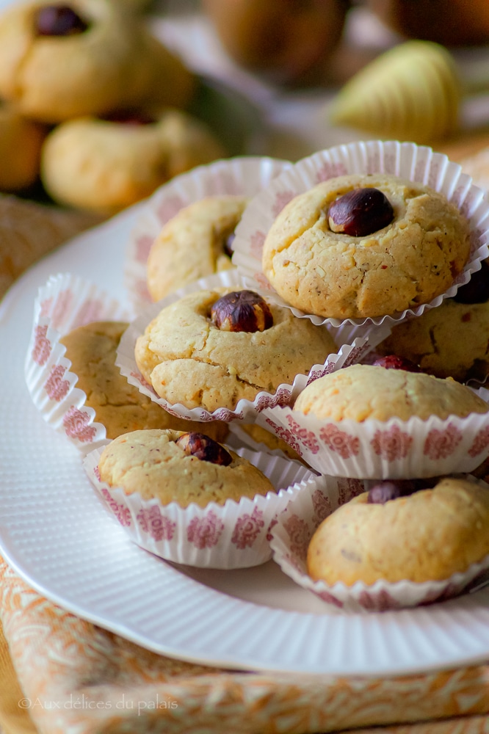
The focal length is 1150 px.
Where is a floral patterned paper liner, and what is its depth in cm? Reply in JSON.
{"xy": [261, 397], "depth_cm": 26.4}
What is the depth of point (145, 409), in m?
0.28
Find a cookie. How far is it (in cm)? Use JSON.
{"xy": [366, 247], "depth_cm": 26.5}
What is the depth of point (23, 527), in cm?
25.9
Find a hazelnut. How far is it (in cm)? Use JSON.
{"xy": [360, 212], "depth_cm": 26.7}
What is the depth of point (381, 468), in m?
0.24
